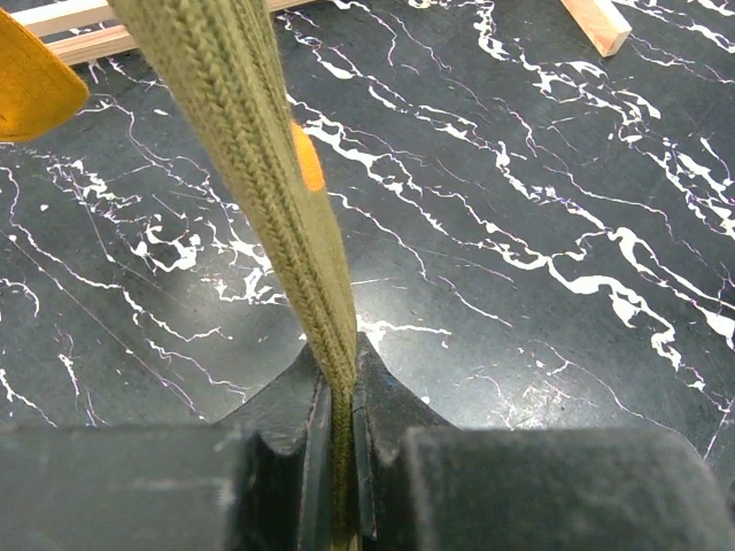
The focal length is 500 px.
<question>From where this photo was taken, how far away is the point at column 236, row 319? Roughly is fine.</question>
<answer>Roughly 298 mm.</answer>
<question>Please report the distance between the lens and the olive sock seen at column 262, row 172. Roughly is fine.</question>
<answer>Roughly 73 mm.</answer>
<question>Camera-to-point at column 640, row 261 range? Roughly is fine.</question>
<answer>Roughly 332 mm.</answer>
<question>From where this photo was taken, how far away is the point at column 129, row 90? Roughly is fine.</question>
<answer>Roughly 357 mm.</answer>
